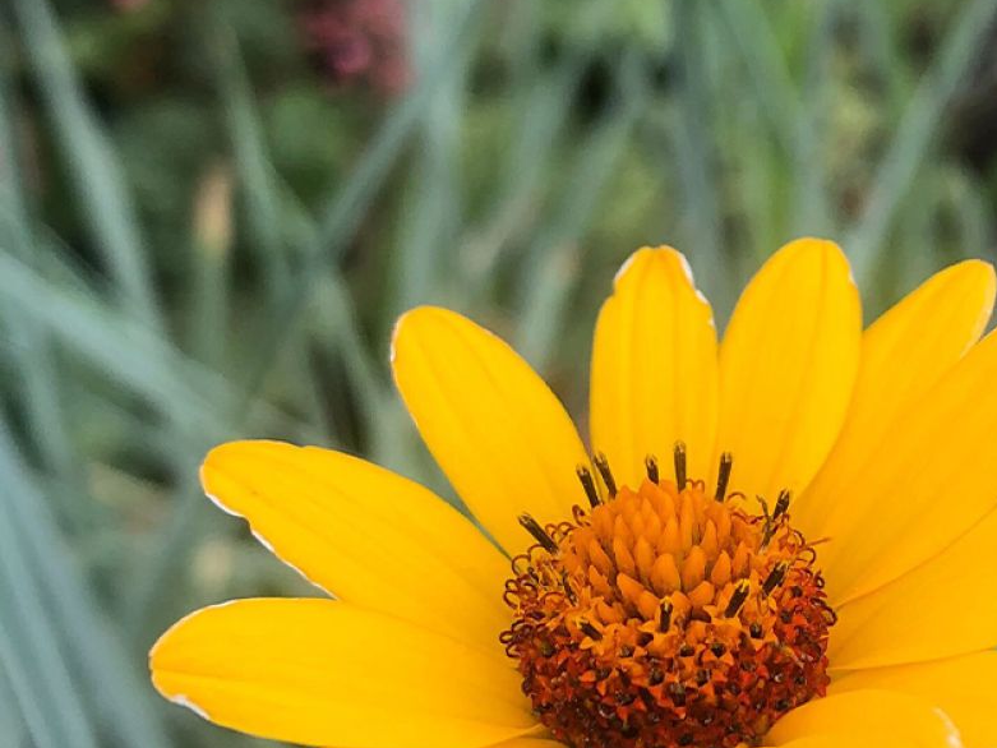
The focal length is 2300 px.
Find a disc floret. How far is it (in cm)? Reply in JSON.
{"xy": [668, 620], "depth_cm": 15.1}
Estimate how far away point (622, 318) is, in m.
0.163
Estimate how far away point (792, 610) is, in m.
0.151
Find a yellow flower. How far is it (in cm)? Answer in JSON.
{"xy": [669, 585], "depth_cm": 15.2}
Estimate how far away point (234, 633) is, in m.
0.140
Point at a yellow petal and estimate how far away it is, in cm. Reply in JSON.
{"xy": [338, 678], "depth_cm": 14.0}
